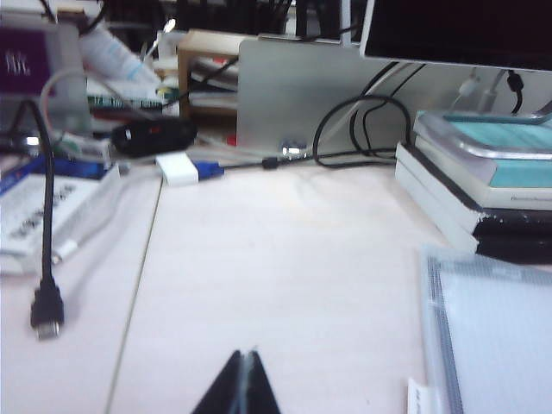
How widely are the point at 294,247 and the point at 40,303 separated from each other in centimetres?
21.6

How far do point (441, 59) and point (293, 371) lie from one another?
323 mm

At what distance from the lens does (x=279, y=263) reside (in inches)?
14.34

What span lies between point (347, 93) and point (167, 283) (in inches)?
14.39

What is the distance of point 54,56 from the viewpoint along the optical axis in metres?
0.466

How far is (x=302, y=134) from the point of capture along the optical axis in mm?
578

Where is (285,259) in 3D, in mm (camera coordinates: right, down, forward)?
(2, 49, 372)

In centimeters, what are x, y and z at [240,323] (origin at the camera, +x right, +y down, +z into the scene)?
(-3.3, 8.7, 29.7)

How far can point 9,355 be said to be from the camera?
0.827ft

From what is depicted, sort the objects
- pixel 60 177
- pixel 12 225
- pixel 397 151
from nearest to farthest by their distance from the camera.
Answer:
pixel 12 225
pixel 60 177
pixel 397 151

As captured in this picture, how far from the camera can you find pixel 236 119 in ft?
2.025

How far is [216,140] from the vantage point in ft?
1.950

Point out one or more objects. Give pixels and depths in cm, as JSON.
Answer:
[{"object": "file bag", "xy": [497, 337], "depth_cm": 31.1}, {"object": "loose plug", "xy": [46, 316], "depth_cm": 27.0}, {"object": "adapter", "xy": [180, 168], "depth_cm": 48.6}]

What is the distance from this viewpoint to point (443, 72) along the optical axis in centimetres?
52.9

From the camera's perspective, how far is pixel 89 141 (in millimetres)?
505

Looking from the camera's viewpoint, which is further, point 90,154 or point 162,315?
point 90,154

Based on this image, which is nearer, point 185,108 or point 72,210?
point 72,210

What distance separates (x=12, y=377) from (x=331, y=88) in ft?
1.540
